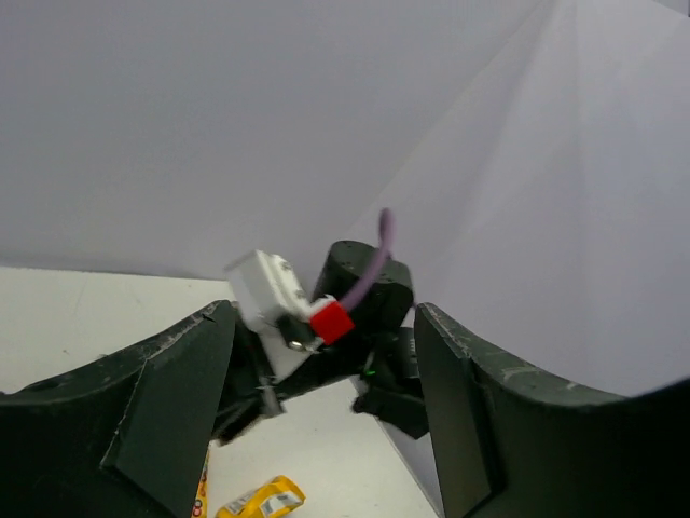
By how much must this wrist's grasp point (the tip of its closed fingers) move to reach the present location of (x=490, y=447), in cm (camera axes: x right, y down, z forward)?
(3.3, 1.6, -7.5)

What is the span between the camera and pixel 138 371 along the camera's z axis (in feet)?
0.277

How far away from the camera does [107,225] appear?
2.367ft

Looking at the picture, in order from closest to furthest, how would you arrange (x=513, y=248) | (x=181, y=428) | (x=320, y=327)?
(x=181, y=428) → (x=320, y=327) → (x=513, y=248)

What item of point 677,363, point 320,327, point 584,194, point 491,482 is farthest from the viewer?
point 584,194

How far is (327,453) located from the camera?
2.623ft

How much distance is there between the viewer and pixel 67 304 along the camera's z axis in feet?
2.259

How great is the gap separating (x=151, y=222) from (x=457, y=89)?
2.307 ft

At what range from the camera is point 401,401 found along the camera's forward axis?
32.3 centimetres

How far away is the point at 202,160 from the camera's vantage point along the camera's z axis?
0.727 m

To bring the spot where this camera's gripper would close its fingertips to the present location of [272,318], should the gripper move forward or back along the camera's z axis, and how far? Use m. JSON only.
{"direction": "forward", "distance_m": 0.080}

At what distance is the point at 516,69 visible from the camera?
0.870 meters

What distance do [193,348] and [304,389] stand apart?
0.718 feet

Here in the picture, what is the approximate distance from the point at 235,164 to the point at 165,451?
728mm

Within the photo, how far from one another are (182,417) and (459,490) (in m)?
0.067

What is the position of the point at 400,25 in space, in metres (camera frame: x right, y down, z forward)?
(0.111, -0.415, 0.734)

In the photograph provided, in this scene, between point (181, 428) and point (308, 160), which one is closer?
point (181, 428)

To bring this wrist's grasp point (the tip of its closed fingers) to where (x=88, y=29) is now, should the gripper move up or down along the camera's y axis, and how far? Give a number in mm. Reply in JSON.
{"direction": "up", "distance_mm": 296}

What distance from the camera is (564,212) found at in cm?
80.0

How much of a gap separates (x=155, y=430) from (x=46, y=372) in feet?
2.077

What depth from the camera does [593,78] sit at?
0.777 meters

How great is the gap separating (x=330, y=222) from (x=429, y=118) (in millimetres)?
338

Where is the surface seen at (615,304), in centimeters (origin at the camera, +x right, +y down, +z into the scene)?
(49.1, 7.3, 74.0)

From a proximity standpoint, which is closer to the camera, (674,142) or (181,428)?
(181,428)

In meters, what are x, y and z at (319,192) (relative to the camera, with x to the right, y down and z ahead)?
(-0.039, -0.158, 0.953)

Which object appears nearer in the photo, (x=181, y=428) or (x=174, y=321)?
(x=181, y=428)

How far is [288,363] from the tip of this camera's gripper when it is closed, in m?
0.136
